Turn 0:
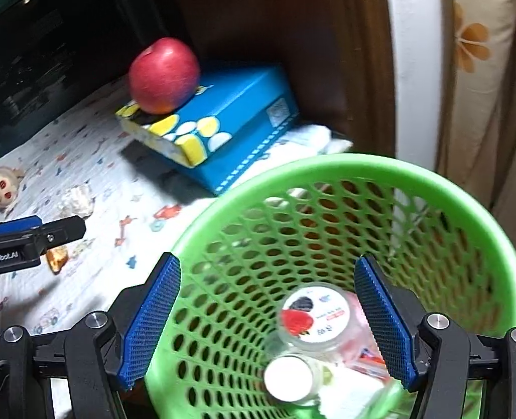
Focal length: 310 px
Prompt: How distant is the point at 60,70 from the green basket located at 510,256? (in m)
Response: ~1.003 m.

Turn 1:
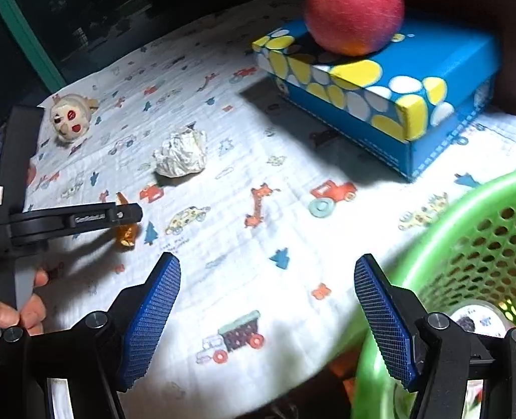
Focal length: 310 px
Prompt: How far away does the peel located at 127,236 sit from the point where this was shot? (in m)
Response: ~0.304 m.

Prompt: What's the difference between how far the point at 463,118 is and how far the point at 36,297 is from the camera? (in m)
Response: ~0.053 m.

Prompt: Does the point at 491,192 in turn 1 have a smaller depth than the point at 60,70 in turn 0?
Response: Yes.

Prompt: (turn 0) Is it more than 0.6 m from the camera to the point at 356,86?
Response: No.

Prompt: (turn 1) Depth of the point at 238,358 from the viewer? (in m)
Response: ~0.208 m.

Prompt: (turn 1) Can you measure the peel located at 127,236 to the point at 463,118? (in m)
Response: ~0.354 m.

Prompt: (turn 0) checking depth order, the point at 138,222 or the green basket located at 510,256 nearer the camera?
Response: The green basket located at 510,256.

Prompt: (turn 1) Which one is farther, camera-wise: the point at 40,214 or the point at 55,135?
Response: The point at 55,135.

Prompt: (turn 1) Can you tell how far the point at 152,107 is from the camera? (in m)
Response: ~0.491 m.

